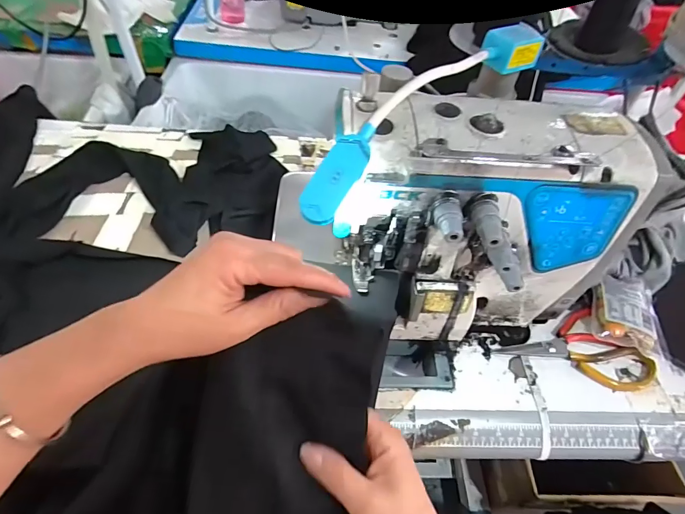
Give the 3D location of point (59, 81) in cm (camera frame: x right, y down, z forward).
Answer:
(-66.7, -41.3, 90.6)

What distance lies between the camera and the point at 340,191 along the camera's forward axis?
29.4 centimetres

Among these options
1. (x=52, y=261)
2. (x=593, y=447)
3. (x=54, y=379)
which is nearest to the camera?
(x=54, y=379)

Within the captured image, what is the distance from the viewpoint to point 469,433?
0.41 metres

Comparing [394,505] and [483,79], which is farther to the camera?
[483,79]

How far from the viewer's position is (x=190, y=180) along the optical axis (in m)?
0.59

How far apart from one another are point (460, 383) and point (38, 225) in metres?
0.58

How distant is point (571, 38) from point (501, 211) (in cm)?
38.4

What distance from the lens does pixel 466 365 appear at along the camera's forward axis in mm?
453

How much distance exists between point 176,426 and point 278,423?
0.373 ft

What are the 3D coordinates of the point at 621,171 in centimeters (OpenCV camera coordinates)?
(23.7, -7.2, 32.5)

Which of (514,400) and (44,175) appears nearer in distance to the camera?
(514,400)

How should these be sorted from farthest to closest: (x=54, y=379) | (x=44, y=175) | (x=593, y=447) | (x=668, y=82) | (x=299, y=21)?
(x=299, y=21) → (x=668, y=82) → (x=44, y=175) → (x=593, y=447) → (x=54, y=379)

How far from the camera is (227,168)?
61.4cm

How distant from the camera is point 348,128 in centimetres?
32.5

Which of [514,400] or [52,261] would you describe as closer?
[514,400]

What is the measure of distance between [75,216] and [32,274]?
0.12m

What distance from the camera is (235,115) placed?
0.89 m

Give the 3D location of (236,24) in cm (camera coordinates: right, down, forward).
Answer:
(-27.6, -60.3, 99.7)

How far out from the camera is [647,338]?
0.46m

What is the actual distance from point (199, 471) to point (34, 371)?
0.489 feet

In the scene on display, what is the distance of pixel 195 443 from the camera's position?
11.87 inches

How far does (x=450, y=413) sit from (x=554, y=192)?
250 mm
